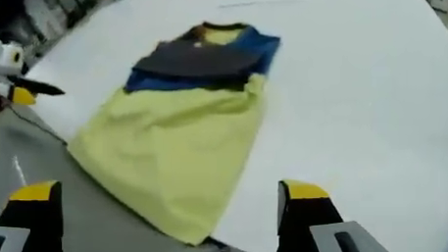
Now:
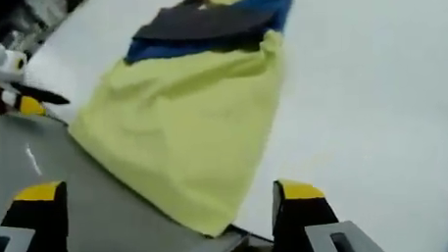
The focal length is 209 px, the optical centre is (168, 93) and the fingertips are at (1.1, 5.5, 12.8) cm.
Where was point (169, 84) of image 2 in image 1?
[163, 116]
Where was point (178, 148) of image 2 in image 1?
[169, 172]
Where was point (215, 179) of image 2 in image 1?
[198, 200]
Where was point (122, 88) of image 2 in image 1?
[120, 116]
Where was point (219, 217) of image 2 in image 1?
[199, 230]
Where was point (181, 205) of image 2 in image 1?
[168, 219]
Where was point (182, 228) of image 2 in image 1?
[168, 239]
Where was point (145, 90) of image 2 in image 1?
[141, 119]
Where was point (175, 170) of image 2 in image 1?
[165, 191]
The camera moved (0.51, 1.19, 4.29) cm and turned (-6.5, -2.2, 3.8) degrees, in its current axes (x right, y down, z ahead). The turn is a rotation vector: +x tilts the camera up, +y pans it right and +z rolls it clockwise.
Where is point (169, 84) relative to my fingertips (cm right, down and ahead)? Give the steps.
Same point in image 1: (163, 116)
Lens distortion: small
Corrected for the turn = (163, 116) rotated by (6.5, 2.2, -3.8) degrees = (172, 92)
Parallax in y = 92 - 84 = 8 px, too small to triangulate
Depth ≈ 30.5 cm
Right of the camera = (x - centre x) × depth / focal length = (169 - 168) × 30.5 / 209 = 0.1 cm
Down from the camera = (y - centre y) × depth / focal length = (84 - 93) × 30.5 / 209 = -1.3 cm
From the fingertips = (right, down, depth) - fingertips = (0.1, -1.3, 30.5) - (1.1, 5.5, 12.8) = (-1.0, -6.8, 17.7) cm
Between the fingers? no
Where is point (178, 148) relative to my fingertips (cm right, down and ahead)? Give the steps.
Same point in image 1: (169, 172)
Lens distortion: small
Corrected for the turn = (169, 172) rotated by (6.5, 2.2, -3.8) degrees = (181, 146)
Parallax in x = 181 - 178 = 3 px, too small to triangulate
Depth ≈ 23.2 cm
Right of the camera ≈ 1.1 cm
Down from the camera ≈ 6.3 cm
From the fingertips = (right, down, depth) - fingertips = (1.1, 6.3, 23.2) - (1.1, 5.5, 12.8) = (0.0, 0.8, 10.4) cm
Between the fingers? no
